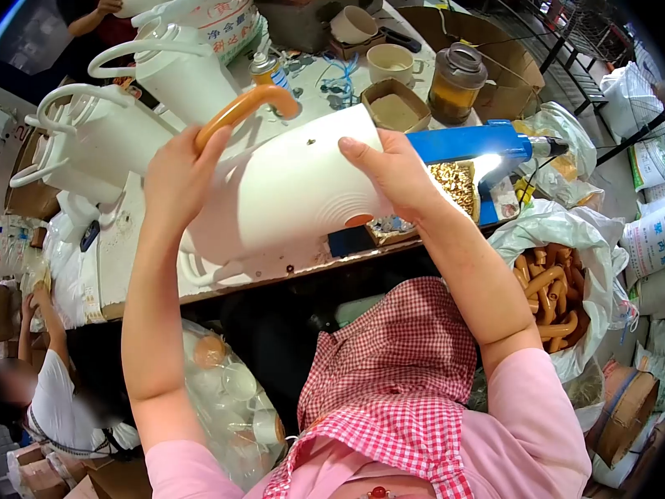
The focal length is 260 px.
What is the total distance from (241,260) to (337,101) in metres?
0.43

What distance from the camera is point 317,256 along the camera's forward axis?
491 millimetres

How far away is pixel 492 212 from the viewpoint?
0.45 metres

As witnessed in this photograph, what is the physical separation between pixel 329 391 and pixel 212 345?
35.2 cm

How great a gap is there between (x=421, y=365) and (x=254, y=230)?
16.88 inches

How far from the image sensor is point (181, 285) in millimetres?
523

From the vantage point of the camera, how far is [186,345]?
2.031 ft

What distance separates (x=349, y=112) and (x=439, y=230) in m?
0.17

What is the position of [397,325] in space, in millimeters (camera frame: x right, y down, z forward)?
(144, 164, 532)

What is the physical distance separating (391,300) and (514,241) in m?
0.30

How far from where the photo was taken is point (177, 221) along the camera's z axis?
0.21 meters

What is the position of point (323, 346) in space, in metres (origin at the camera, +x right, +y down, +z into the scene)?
(-0.018, 0.217, 0.543)

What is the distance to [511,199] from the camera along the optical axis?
460 mm

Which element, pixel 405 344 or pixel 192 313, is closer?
pixel 405 344

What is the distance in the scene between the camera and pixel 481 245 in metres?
0.25

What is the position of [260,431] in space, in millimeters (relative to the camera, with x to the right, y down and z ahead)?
(-178, 468, 516)

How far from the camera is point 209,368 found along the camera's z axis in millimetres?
582

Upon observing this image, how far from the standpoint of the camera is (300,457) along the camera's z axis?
21.5 centimetres

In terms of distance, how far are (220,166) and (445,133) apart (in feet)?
1.02
